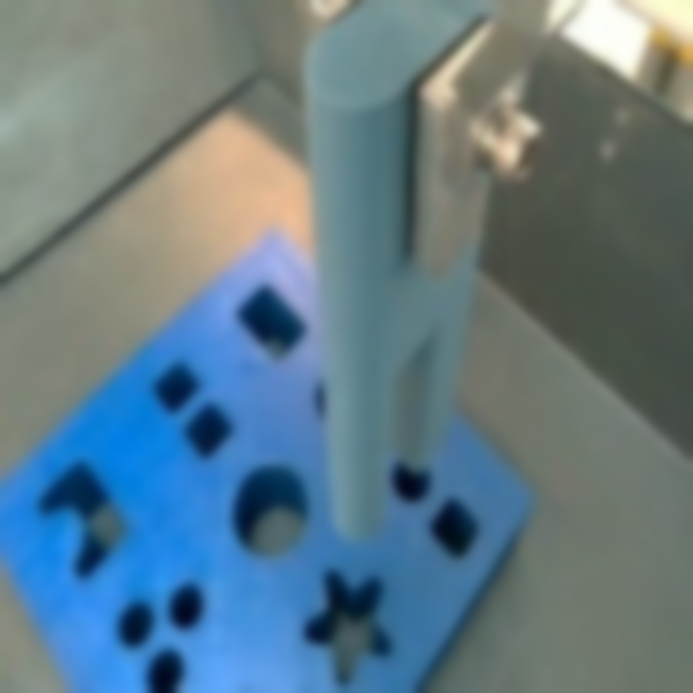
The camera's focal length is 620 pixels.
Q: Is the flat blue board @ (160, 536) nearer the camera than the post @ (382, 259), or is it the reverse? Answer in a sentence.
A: The post is nearer the lens.
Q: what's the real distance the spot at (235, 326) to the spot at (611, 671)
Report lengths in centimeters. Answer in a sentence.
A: The distance is about 28.1 cm.
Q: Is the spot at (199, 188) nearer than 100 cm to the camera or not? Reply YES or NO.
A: YES
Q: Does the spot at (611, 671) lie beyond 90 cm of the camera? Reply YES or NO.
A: NO
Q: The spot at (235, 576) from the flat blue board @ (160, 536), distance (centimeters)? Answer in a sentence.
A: It comes to 4.7 cm.
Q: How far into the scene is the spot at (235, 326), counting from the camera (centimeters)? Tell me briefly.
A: Estimated at 40.9 cm.
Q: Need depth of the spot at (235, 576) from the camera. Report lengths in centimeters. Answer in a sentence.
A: I'd say 33.9 cm.
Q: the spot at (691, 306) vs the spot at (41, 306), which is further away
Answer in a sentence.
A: The spot at (41, 306) sits farther back.
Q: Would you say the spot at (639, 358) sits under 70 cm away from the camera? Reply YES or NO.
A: YES
